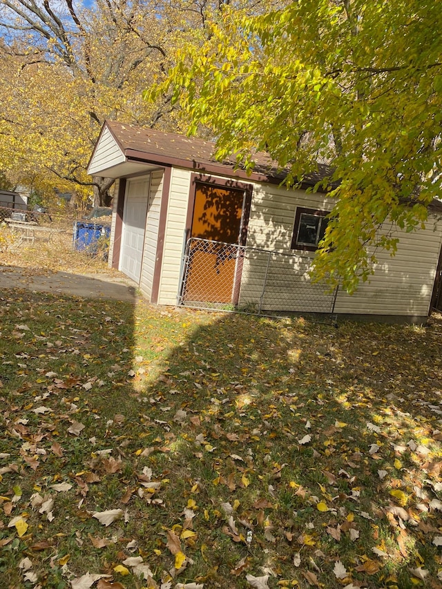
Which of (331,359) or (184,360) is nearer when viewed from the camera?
(184,360)

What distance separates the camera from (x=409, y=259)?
11.2 m

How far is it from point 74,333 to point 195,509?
3.87 metres

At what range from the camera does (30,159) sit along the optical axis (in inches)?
707

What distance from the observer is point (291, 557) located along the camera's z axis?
2664mm

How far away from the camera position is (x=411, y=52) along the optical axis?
212 inches

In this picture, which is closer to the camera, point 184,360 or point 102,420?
point 102,420

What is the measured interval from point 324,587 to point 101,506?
1594 millimetres

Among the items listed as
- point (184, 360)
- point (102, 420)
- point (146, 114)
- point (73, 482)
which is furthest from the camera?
point (146, 114)

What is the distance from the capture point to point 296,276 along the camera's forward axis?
388 inches

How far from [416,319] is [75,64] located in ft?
65.0

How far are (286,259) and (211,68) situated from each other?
16.0 feet

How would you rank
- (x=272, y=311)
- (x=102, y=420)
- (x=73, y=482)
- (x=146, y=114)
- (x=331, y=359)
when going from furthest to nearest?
(x=146, y=114) > (x=272, y=311) > (x=331, y=359) > (x=102, y=420) > (x=73, y=482)

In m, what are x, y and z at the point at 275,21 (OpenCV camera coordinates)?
(0.90, -4.49, 6.45)

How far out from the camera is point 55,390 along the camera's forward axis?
4266 mm

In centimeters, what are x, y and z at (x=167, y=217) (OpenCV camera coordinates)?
(-115, -164, 840)

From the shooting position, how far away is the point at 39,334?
18.7 ft

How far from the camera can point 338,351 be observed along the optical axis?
7.61m

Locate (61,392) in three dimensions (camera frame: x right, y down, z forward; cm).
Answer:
(-173, 107, 425)

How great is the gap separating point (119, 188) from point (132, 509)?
11.3 metres

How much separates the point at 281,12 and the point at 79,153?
13.7 meters

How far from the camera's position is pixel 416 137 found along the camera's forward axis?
16.9 feet

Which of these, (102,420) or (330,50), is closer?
(102,420)
